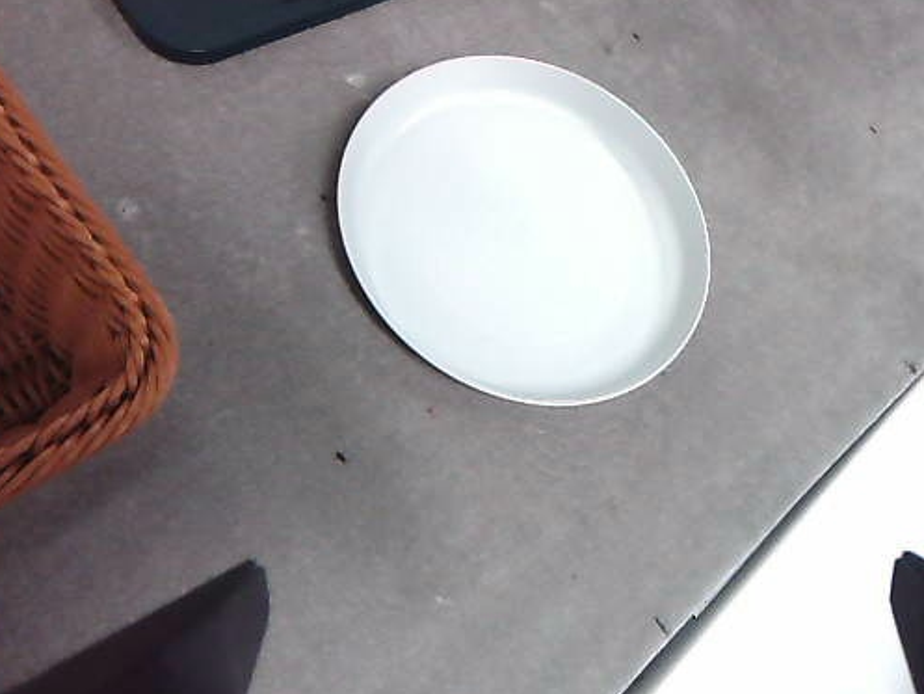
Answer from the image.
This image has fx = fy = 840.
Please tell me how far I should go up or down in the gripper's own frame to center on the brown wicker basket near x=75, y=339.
Down: 2.4 cm
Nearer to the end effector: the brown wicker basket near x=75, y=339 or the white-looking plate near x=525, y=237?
The brown wicker basket
